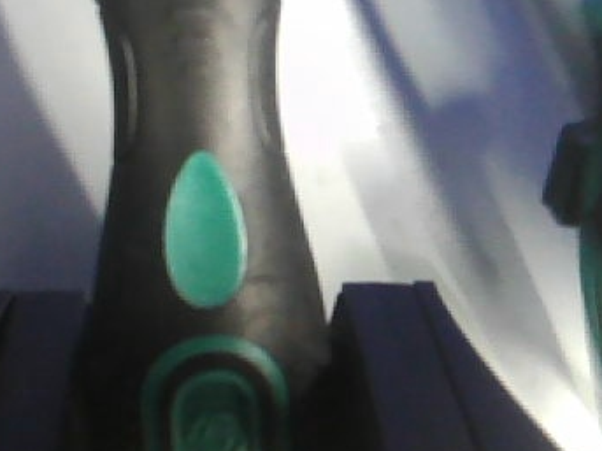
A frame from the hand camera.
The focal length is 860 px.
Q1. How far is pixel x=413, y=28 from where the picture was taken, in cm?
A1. About 25.2 centimeters from the camera.

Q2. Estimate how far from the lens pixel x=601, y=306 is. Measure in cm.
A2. Maybe 17.6 centimeters.

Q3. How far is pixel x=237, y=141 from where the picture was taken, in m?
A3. Pixel x=237, y=141 sits about 0.090 meters away.

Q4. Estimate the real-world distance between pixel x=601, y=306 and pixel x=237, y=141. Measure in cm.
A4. That's roughly 11.0 centimeters.

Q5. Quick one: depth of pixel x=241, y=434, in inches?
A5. Looks like 3.8 inches.

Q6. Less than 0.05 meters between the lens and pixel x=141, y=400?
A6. no

